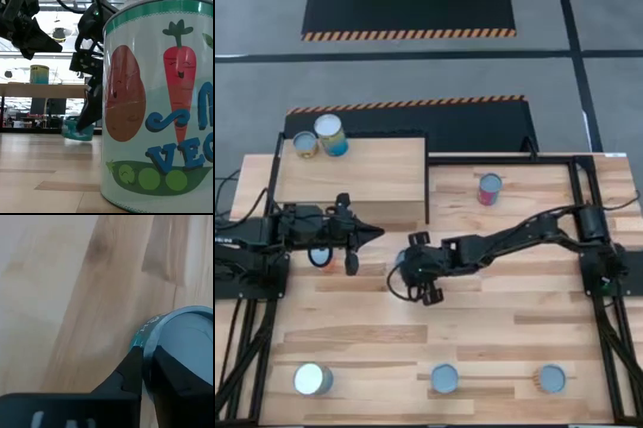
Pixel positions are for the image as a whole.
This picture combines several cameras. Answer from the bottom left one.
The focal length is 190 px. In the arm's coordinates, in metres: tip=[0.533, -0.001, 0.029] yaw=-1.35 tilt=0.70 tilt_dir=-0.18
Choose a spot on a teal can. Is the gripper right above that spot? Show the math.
Teal can: at (193, 348)
Where the gripper would land: (129, 359)
Gap right in the image ≈ 0.033 m
Gap up in the image ≈ 0.005 m
Image right, in the arm's axes = (cos(yaw), sin(yaw)) = (cos(-1.35), sin(-1.35)) = (0.219, -0.976)
Image up, in the arm's axes = (-sin(yaw), cos(yaw)) = (0.976, 0.219)
Move = gap right × image right + gap up × image up = 0.033 × (0.219, -0.976) + 0.005 × (0.976, 0.219) = (0.012, -0.031) m
Goal = tip + move = (0.533, -0.001) + (0.012, -0.031) = (0.545, -0.032) m
Distance to move = √(0.012² + (-0.031)²) = 0.033 m
Lined up (within 0.02 m)? 0.033 ≥ 0.02, so no
